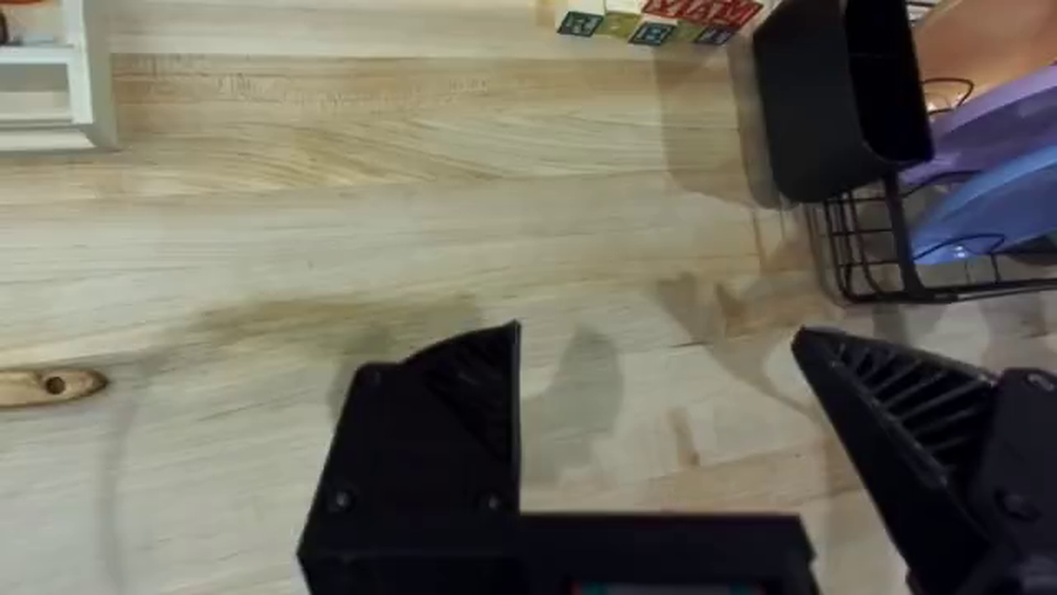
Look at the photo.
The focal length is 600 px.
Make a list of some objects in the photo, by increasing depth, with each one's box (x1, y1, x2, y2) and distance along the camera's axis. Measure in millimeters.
1. wooden spoon handle: [0, 369, 107, 408]; 325 mm
2. black utensil holder: [753, 0, 933, 202]; 381 mm
3. purple plate: [900, 66, 1057, 185]; 433 mm
4. wooden letter block: [629, 17, 679, 46]; 471 mm
5. blue plate: [912, 145, 1057, 264]; 473 mm
6. wooden letter block: [671, 20, 705, 43]; 485 mm
7. wooden letter block: [694, 25, 738, 46]; 495 mm
8. black dish rack: [804, 175, 1057, 304]; 517 mm

